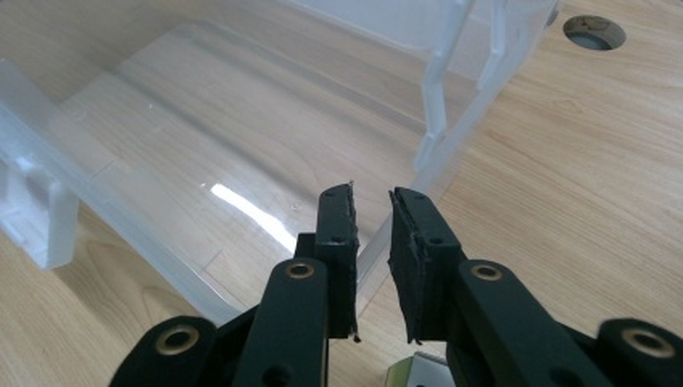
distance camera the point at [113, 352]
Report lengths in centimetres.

approx. 19.0 centimetres

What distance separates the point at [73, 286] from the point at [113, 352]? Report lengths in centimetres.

approx. 5.3 centimetres

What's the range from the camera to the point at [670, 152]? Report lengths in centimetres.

approx. 24.0 centimetres

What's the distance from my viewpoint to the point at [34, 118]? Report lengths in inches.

approx. 11.4 inches

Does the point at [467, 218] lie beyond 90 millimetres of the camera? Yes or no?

yes

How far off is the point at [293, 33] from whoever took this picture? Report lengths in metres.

approx. 0.330 metres

